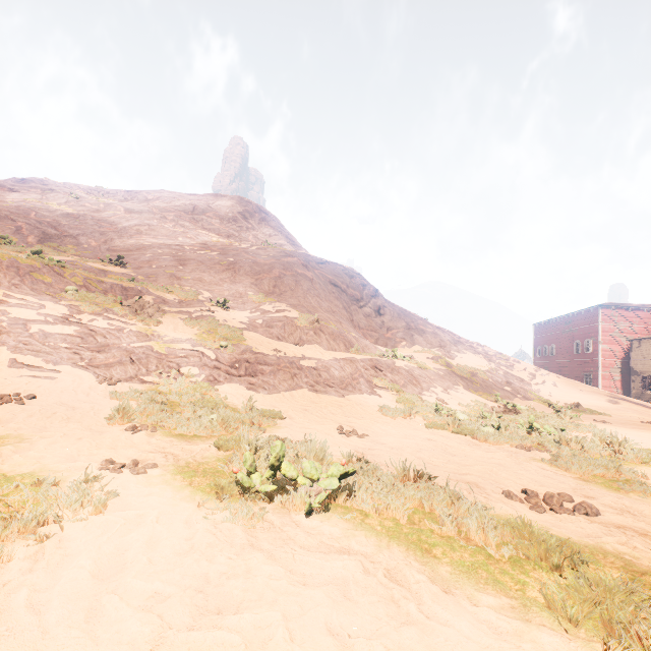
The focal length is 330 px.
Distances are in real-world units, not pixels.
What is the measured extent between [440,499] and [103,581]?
9.55 ft

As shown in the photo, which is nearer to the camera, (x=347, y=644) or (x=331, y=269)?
(x=347, y=644)

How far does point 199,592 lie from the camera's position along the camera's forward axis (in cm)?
176

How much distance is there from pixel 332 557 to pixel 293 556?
27cm

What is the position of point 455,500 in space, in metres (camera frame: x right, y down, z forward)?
(1.24, 1.68, 3.11)

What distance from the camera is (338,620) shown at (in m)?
1.65

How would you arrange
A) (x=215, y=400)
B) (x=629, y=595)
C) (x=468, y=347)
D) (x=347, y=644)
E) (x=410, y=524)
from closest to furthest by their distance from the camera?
(x=347, y=644) → (x=629, y=595) → (x=410, y=524) → (x=215, y=400) → (x=468, y=347)

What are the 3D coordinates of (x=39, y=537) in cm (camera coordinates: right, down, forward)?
(-180, 133, 204)

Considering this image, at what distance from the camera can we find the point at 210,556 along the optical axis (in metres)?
2.05

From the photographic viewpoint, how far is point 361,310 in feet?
83.1

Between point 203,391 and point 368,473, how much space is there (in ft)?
16.6

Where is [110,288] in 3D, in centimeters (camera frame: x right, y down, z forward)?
(-781, -135, 1181)

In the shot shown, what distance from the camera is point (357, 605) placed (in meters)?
1.76

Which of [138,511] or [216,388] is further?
[216,388]

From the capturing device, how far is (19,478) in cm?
290

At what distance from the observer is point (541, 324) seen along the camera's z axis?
50281mm

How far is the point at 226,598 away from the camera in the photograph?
5.70ft

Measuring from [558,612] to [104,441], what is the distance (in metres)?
4.81

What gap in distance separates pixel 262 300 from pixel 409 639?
51.2 ft

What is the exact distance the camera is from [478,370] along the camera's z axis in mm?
20125

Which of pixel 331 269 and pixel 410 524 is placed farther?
pixel 331 269

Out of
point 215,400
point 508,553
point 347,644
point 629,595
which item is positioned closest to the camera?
point 347,644

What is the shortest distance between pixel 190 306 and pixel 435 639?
1335cm
